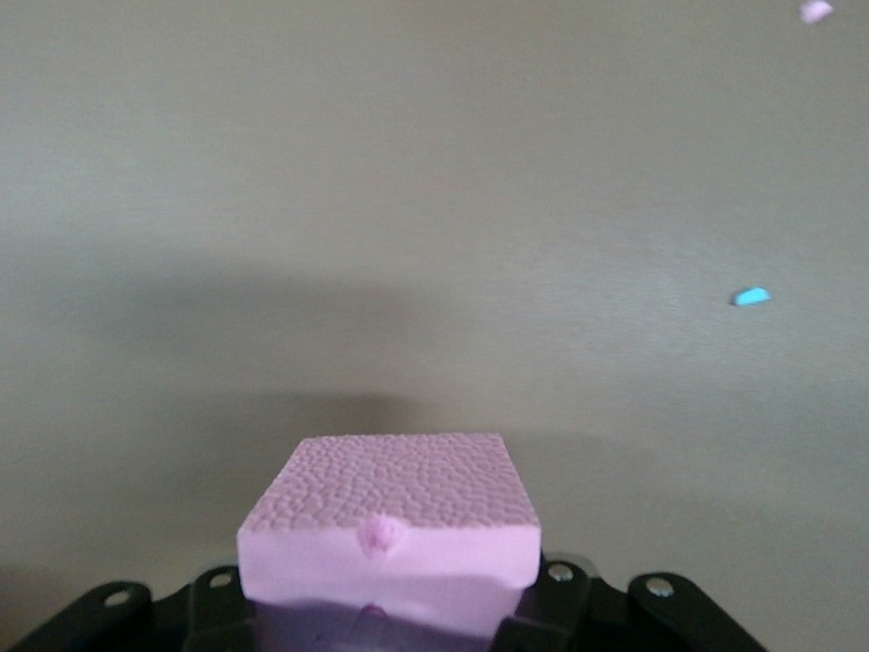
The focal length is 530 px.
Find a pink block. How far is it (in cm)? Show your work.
Location: (417, 526)
Edge pixels: (259, 501), (540, 543)
Size in the image = √((540 − 259)² + (543 − 501)²) = 284 px
Real size ≈ 6.0 cm
Distance from the camera = focal length × real size ÷ size in the image = 530 × 6.0 ÷ 284 = 11.2 cm
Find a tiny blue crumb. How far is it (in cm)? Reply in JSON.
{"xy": [755, 295], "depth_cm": 21.9}
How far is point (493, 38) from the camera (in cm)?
21.4
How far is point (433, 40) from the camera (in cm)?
21.5
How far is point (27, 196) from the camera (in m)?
0.219
